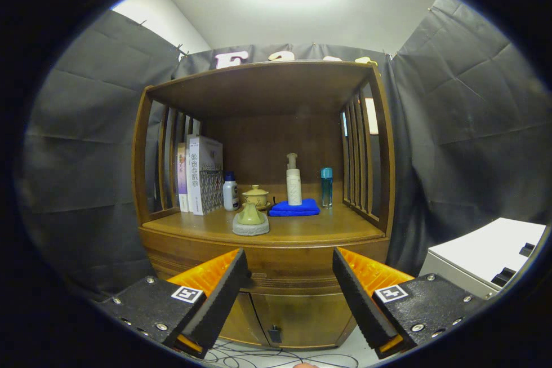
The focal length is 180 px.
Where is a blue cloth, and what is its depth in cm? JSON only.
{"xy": [308, 209], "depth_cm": 53.5}
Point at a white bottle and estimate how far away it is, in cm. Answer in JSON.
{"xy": [293, 172], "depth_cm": 67.1}
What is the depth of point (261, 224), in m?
0.355
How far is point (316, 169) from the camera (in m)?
0.754
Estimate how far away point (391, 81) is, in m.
1.113
